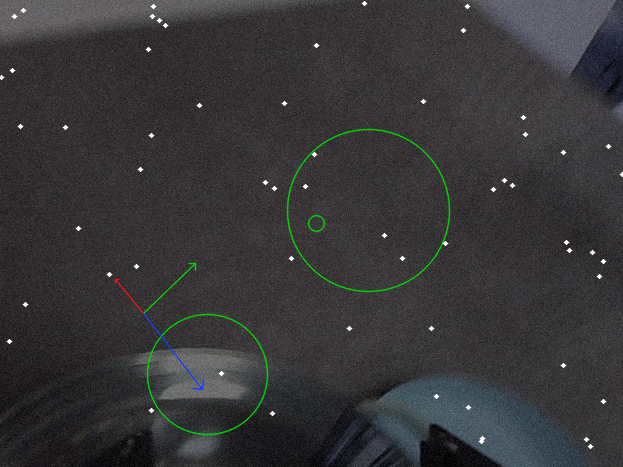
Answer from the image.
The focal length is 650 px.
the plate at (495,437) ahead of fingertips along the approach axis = 33 centimetres
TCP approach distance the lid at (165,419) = 20 centimetres
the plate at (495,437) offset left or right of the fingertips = Right: 16 centimetres
